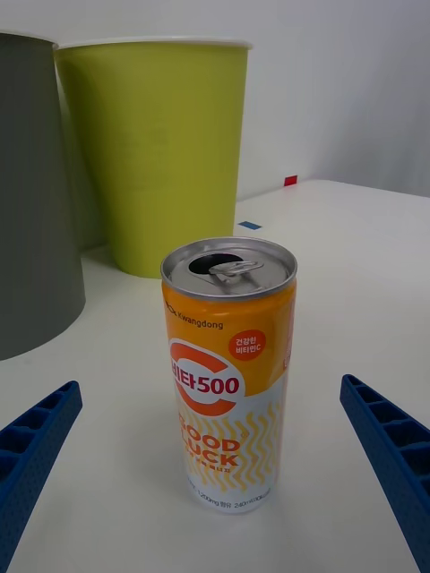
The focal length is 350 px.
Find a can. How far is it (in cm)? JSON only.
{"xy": [228, 376], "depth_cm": 13.1}
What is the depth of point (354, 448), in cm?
20.9
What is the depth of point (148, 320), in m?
0.339
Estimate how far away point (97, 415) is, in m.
0.241
